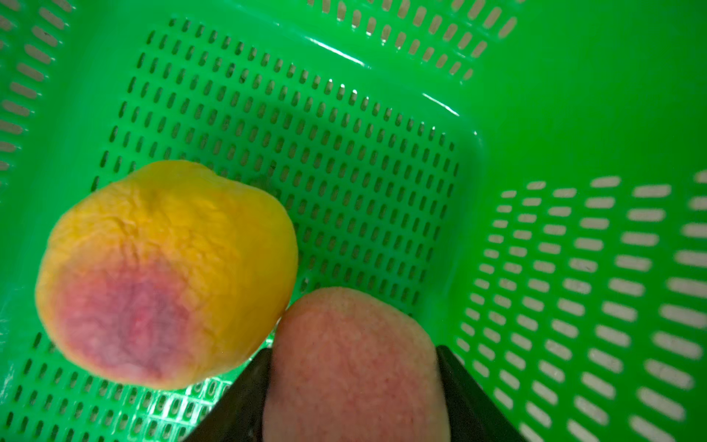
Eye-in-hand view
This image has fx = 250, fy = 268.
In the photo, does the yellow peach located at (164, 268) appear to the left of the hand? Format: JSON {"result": true}
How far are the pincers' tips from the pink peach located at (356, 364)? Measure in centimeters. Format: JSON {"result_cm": 3}
